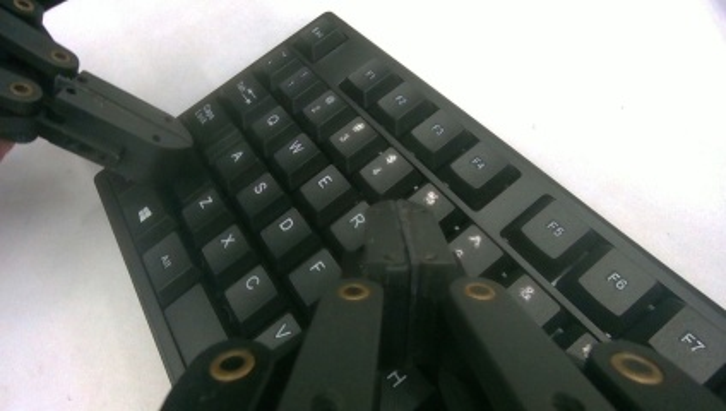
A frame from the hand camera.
What distance is there between pixel [269, 168] and pixel [201, 79]?
A: 0.09 m
B: 0.18 m
Answer: A
Do you think pixel [194, 89] or pixel [175, 315] is closer to the camera?
A: pixel [175, 315]
B: pixel [194, 89]
Answer: A
Is it pixel [201, 79] or pixel [269, 168] that's farther from the camera?
A: pixel [269, 168]
B: pixel [201, 79]
Answer: B
Estimate the camera's range to pixel [182, 142].
A: 0.14 m
B: 0.24 m
Answer: A
How much further away from here is pixel [91, 71] than pixel [208, 279]?
A: 0.09 m
B: 0.03 m
C: 0.05 m
Answer: A
I want to know how far pixel [91, 71] is from pixel [194, 89].
A: 0.08 m
B: 0.03 m
C: 0.05 m
Answer: A
